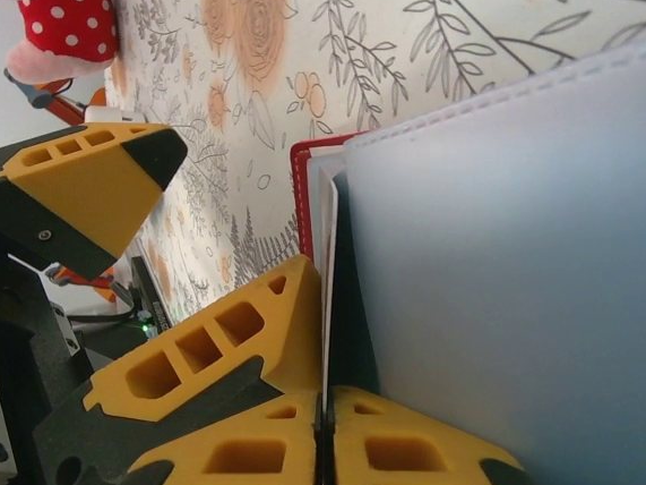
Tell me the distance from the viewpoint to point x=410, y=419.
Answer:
Looks like 75 mm.
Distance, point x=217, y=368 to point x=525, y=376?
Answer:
Estimated: 65 mm.
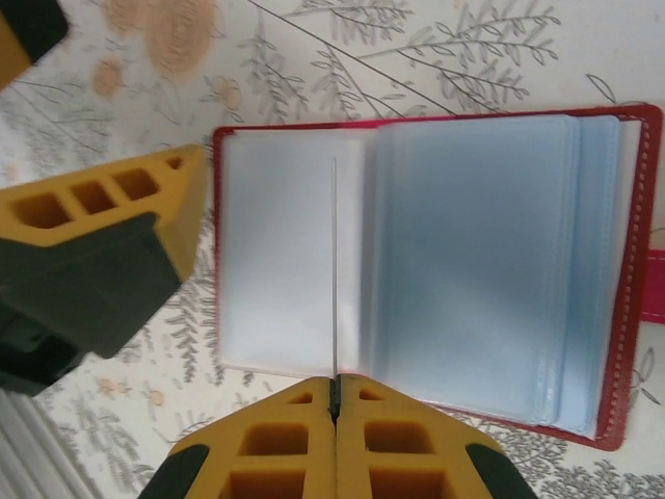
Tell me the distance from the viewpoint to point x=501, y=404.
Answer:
Looks like 136 mm.
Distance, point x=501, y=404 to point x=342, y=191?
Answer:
Estimated: 93 mm.
